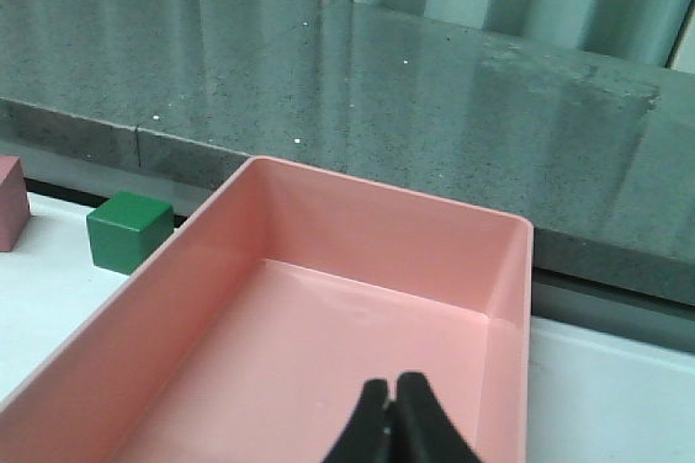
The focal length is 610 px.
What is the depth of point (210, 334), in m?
0.466
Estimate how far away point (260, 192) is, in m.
0.519
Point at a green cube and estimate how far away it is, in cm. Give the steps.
Position in the image: (127, 228)
Endpoints: (94, 259), (155, 200)
Span in the image = sqrt((155 - 94)^2 + (259 - 200)^2) = 85 px
Physical span: about 7.0 cm
Distance from the camera = focal length * physical span / span in the image = 610 * 7.0 / 85 = 50.2 cm
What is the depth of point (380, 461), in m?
0.083
